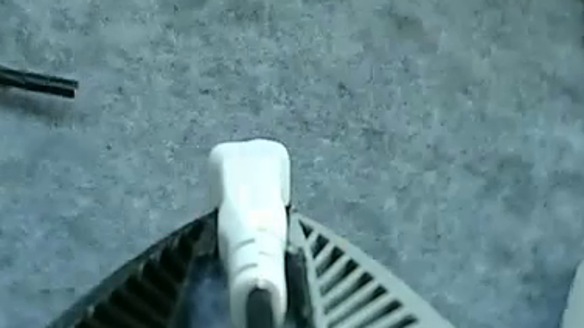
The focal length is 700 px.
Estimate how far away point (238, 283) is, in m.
0.110
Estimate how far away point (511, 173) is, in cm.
22.1
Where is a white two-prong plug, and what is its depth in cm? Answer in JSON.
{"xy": [250, 198], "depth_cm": 12.2}
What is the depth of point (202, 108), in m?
0.200
